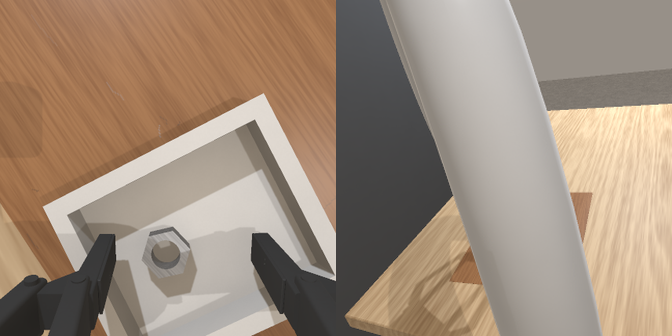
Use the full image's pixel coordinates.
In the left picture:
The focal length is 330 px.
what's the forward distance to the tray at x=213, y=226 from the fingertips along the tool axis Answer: That'd be 1.0 cm.
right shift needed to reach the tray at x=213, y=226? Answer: Yes
